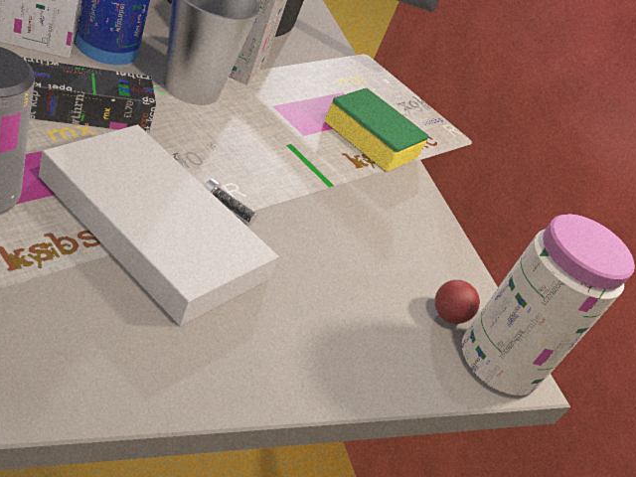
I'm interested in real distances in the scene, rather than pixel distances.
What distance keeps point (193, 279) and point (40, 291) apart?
11.4 centimetres

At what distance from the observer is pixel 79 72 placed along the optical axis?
2.357 ft

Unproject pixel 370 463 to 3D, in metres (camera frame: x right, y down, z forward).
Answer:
(0.094, 0.407, 1.379)

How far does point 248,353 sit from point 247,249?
0.090m

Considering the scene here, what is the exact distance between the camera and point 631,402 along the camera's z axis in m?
0.875

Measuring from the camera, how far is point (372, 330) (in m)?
0.655

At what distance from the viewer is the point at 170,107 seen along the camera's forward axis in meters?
0.794

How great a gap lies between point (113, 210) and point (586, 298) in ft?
1.222

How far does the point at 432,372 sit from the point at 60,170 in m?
0.355

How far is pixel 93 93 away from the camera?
70.1cm

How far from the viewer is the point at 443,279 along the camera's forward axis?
0.740 meters

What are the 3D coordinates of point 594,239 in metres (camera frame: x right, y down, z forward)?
(0.212, 0.001, 0.592)

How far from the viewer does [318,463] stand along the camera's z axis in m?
1.415

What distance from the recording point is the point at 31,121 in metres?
0.700

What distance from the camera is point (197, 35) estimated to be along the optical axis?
750 millimetres

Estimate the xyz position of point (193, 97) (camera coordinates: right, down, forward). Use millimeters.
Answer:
(-133, -150, 806)
